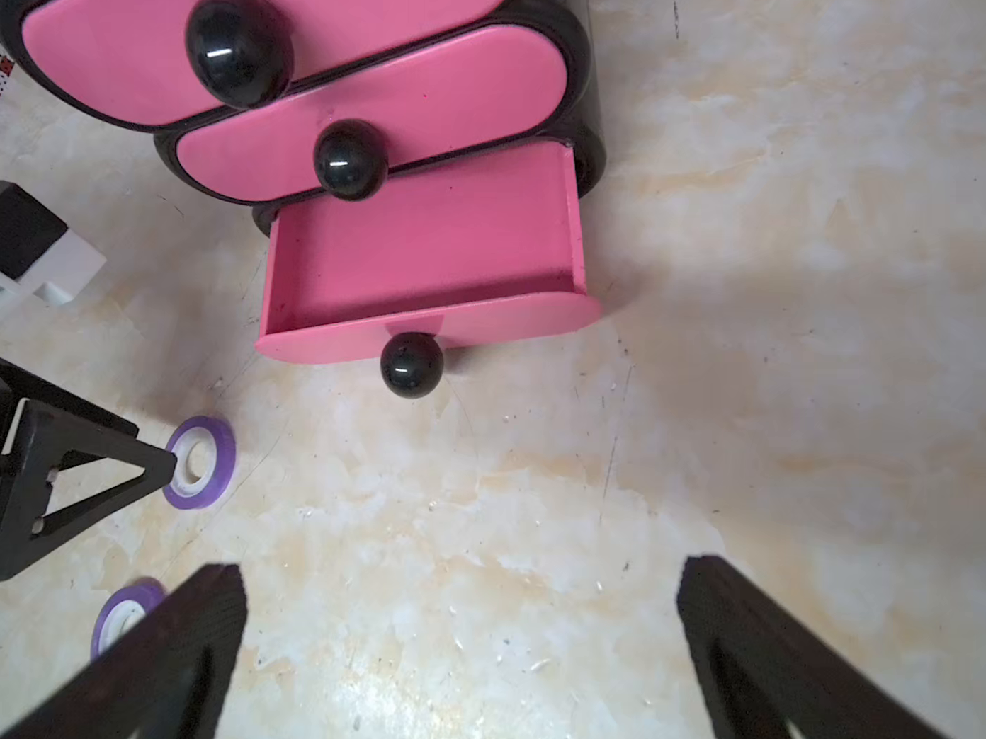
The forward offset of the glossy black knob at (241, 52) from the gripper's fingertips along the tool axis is 10 cm.
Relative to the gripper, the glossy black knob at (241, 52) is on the left.
